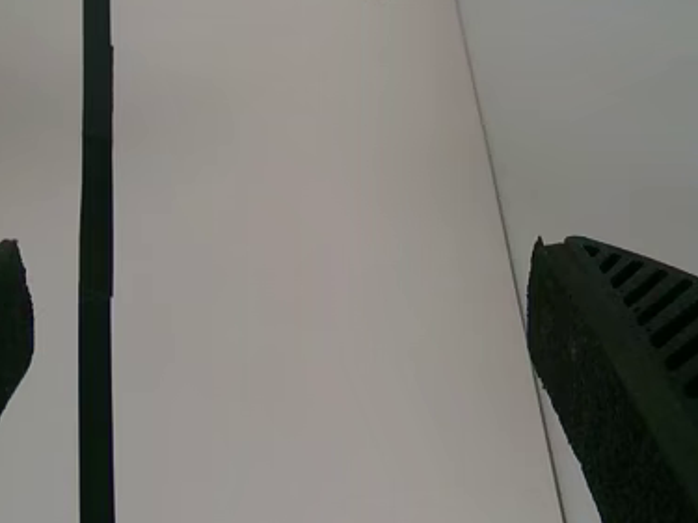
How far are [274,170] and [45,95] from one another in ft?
0.52

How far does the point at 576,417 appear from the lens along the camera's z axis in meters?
0.10

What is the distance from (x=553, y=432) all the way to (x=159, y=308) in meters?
0.29

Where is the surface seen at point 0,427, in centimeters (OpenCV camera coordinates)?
(-18.5, 8.8, 38.9)

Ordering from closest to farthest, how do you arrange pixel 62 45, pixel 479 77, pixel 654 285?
pixel 654 285 → pixel 62 45 → pixel 479 77

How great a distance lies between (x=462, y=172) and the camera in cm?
59.0

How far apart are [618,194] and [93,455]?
0.36m

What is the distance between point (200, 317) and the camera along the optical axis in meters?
0.46

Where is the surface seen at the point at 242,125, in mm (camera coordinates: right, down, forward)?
(-76, -97, 515)

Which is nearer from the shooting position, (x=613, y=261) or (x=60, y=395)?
(x=613, y=261)

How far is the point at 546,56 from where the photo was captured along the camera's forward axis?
55.1 centimetres

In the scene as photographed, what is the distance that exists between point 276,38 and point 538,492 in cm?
38.2

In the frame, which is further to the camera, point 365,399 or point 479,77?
point 479,77

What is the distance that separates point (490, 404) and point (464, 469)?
52 mm

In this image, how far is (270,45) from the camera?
0.55 metres

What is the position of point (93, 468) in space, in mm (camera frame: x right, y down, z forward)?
(-139, 112, 402)

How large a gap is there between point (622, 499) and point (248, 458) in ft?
1.24

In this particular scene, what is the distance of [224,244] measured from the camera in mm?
479

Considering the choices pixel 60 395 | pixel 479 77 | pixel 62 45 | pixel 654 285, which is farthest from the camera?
pixel 479 77

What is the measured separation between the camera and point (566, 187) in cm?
53.4

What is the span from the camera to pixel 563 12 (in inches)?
21.08

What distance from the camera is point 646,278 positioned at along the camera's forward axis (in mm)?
100

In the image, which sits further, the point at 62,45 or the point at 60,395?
the point at 62,45
